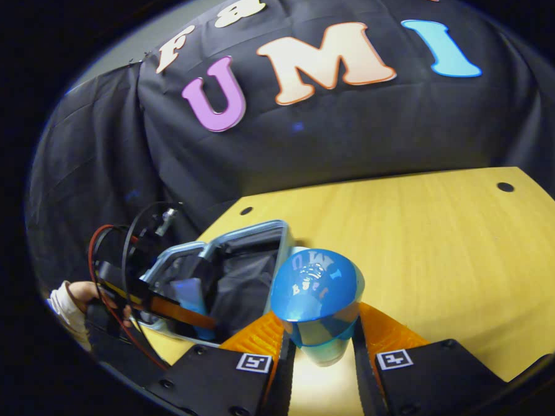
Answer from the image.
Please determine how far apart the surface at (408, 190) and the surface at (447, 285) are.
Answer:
About 35.0 cm, straight-line.
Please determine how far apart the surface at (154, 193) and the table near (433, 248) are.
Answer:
About 108.9 cm, straight-line.
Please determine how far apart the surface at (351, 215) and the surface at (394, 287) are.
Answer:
About 26.0 cm, straight-line.
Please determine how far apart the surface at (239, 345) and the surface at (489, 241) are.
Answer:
About 42.8 cm, straight-line.
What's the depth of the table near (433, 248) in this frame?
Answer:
About 27.4 cm from the camera.
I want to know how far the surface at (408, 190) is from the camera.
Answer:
46.8 cm.
